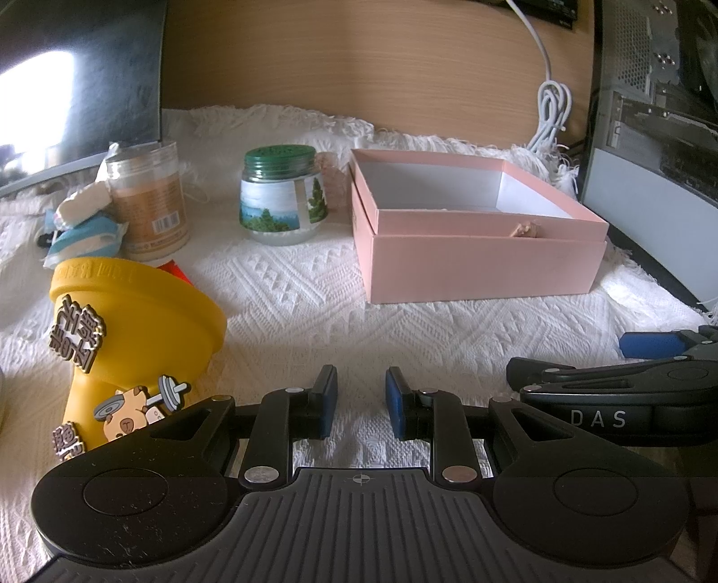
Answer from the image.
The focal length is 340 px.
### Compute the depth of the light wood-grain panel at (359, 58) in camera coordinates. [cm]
37

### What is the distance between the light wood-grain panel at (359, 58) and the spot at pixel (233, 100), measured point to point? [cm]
18

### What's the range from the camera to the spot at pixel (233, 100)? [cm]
39

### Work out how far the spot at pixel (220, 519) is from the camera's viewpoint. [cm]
5

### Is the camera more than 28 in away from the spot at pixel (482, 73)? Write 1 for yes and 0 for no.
0

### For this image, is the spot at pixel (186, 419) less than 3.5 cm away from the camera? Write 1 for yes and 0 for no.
0

